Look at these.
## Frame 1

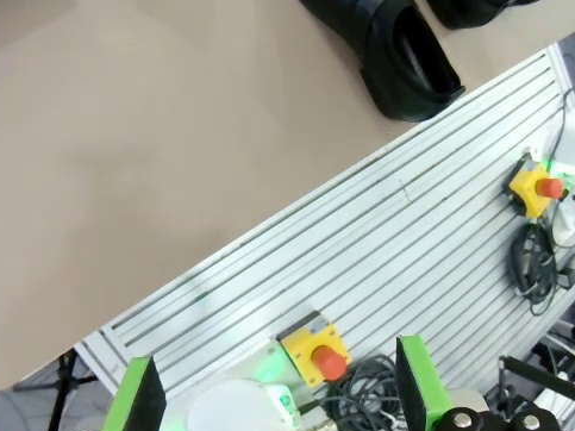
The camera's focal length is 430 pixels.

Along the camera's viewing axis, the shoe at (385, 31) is 36.6 cm out.
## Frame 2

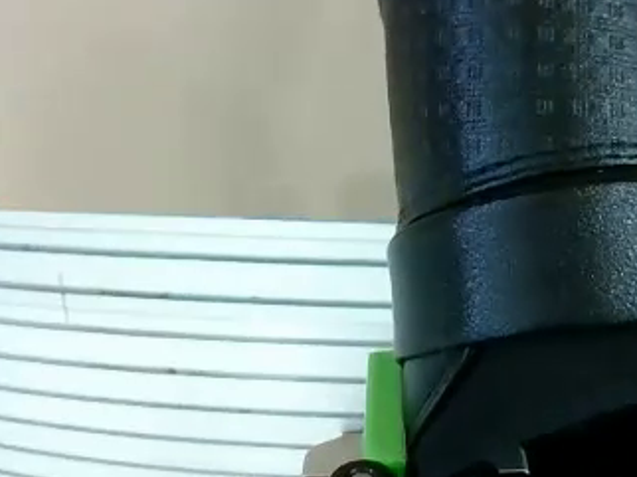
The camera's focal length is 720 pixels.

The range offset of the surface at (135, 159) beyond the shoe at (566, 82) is 21.0 cm.
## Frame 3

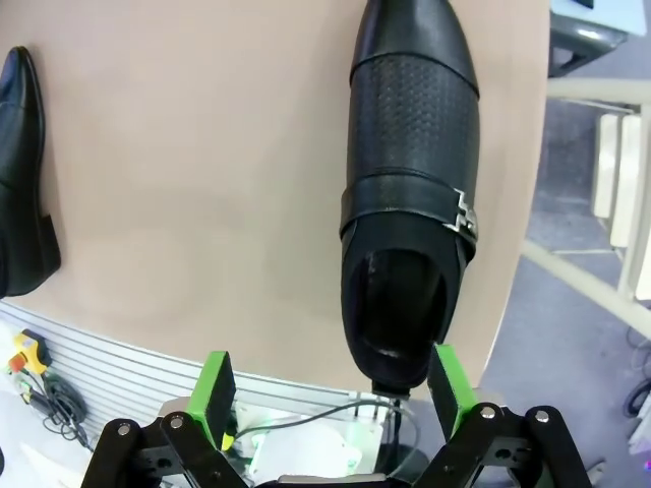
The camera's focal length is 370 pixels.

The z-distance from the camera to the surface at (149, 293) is 35.2 cm.
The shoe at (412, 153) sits 19.3 cm from the camera.
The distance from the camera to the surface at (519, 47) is 21.1 cm.
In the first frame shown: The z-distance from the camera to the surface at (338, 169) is 46.3 cm.
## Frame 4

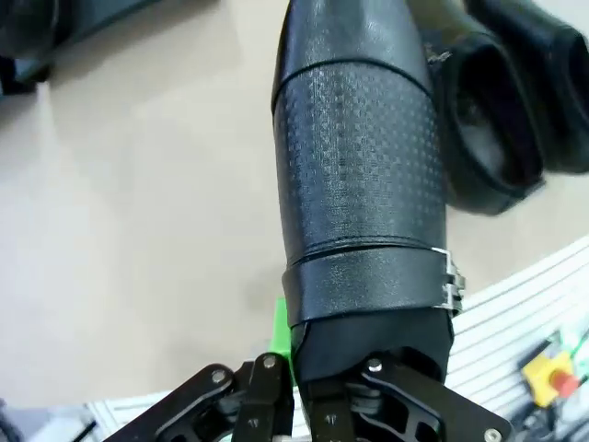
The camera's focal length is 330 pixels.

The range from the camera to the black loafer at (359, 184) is 10.9 cm.
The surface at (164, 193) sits 28.8 cm from the camera.
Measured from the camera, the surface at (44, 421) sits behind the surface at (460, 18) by 106.5 cm.
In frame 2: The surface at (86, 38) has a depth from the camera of 29.0 cm.
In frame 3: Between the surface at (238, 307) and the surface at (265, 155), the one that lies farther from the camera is the surface at (238, 307).
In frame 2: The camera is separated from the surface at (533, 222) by 9.6 cm.
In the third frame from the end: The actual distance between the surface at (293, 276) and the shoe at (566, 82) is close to 38.2 cm.
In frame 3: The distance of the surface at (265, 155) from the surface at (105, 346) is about 56.1 cm.
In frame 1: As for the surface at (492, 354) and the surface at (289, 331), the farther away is the surface at (492, 354).
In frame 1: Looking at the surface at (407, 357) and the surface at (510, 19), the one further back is the surface at (510, 19).
